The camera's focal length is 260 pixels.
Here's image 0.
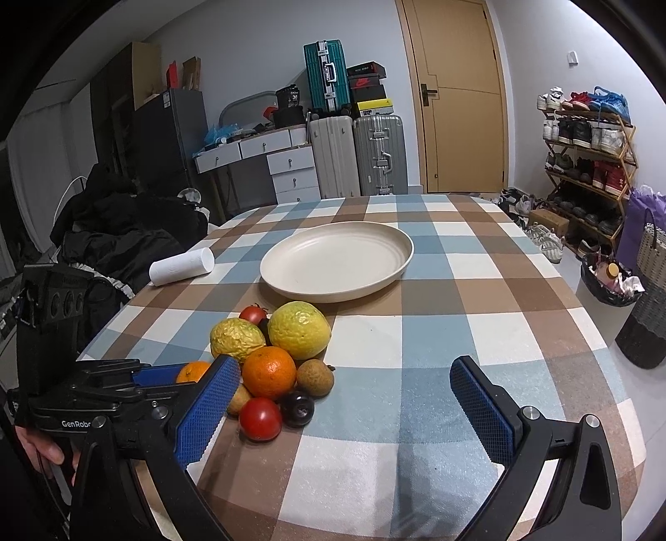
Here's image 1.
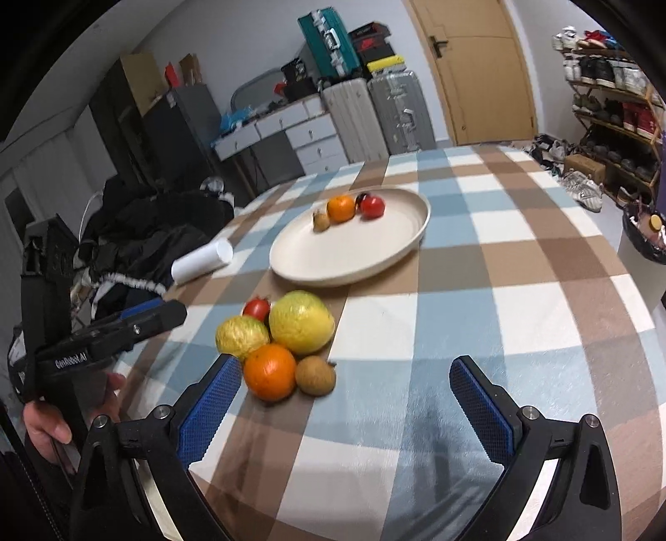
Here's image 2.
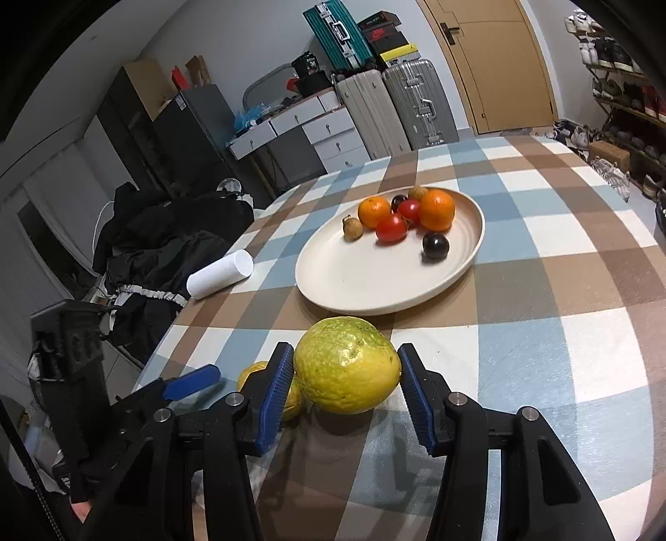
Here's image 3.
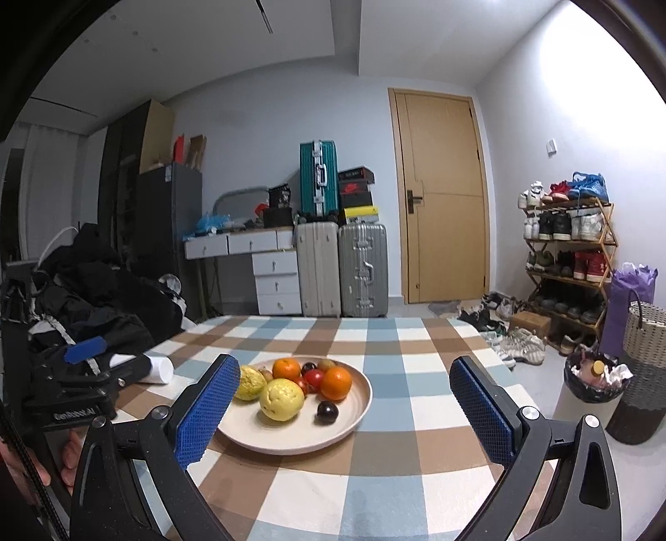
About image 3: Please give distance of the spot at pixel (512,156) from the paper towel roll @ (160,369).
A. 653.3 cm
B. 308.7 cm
B. 308.7 cm
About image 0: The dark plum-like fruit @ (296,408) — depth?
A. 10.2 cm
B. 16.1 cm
B. 16.1 cm
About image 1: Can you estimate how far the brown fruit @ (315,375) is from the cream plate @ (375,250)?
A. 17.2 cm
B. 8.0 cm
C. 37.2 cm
A. 17.2 cm
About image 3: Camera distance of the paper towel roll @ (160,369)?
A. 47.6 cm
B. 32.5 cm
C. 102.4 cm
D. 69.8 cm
B. 32.5 cm
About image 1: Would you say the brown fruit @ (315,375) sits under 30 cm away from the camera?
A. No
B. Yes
B. Yes
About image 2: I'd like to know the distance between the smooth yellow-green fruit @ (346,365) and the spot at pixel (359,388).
1.1 cm
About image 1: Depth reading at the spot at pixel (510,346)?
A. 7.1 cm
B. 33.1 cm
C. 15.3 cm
C. 15.3 cm
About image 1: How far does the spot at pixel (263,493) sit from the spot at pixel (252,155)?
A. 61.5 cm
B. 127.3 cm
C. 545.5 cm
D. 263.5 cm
D. 263.5 cm
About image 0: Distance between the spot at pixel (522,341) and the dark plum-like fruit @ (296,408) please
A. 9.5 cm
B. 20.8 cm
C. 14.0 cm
B. 20.8 cm
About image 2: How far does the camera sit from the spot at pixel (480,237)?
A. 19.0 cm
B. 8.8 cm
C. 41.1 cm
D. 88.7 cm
A. 19.0 cm
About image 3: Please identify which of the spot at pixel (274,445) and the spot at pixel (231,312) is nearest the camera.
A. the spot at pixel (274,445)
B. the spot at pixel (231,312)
A. the spot at pixel (274,445)
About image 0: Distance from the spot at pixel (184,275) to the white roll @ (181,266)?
1.7 cm
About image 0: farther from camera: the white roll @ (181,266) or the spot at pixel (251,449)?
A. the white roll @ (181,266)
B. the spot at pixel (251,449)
A. the white roll @ (181,266)
